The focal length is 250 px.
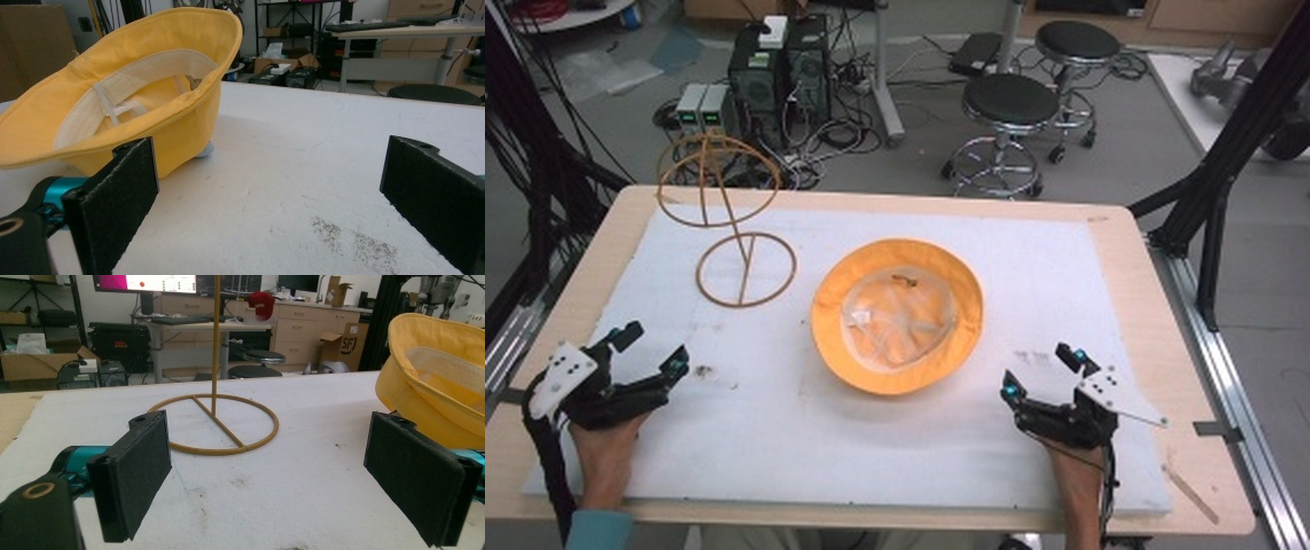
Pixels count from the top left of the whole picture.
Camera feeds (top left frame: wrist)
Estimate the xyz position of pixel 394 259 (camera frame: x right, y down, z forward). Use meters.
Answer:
(0.088, 0.070, 0.142)

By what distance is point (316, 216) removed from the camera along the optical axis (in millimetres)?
176

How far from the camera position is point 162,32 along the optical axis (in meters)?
0.27

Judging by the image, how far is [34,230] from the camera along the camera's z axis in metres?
0.05

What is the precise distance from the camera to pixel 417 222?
0.258 feet

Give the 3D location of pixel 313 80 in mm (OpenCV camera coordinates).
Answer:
(558, -442, 1919)

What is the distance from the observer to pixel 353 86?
8.131 feet

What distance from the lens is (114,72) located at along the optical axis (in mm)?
281

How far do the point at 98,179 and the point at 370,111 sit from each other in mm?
340

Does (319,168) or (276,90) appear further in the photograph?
(276,90)

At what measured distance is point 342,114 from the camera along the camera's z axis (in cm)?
32.9

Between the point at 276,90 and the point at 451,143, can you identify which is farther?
the point at 276,90

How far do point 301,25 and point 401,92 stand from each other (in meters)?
2.09

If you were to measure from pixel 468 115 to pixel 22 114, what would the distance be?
1.593 feet

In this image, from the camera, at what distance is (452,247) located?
0.07 m

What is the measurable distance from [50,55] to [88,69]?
2.02 m

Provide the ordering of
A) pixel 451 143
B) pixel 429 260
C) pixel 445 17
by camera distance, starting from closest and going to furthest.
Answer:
pixel 429 260, pixel 451 143, pixel 445 17
